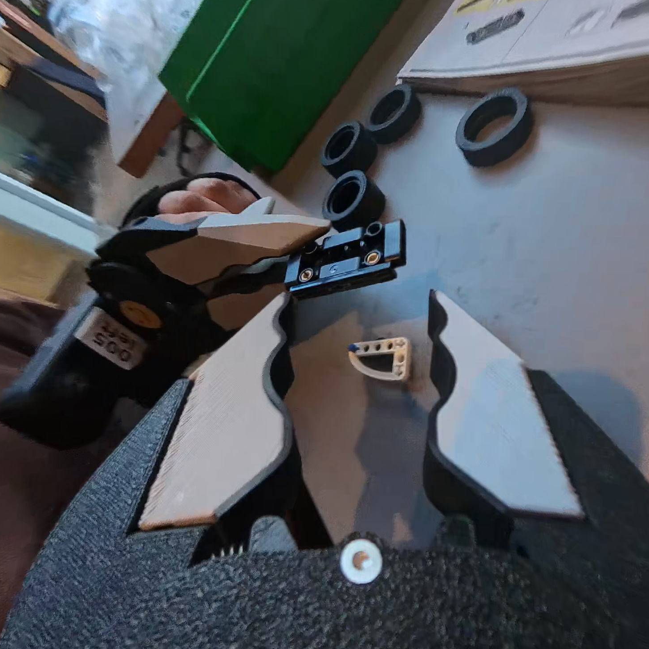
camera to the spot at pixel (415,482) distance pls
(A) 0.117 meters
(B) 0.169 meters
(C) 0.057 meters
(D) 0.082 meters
B
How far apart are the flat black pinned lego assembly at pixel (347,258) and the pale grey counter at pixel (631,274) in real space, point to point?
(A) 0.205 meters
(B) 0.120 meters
B
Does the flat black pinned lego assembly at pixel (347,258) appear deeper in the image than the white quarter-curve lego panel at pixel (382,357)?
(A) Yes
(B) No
B
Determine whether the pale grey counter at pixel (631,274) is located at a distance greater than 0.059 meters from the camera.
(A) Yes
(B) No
A
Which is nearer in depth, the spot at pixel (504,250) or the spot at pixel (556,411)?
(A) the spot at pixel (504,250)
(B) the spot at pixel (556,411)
B
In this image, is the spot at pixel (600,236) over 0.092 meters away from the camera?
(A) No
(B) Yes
B
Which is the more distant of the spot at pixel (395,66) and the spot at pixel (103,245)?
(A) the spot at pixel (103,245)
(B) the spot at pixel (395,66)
B
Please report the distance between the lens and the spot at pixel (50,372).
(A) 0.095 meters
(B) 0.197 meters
B
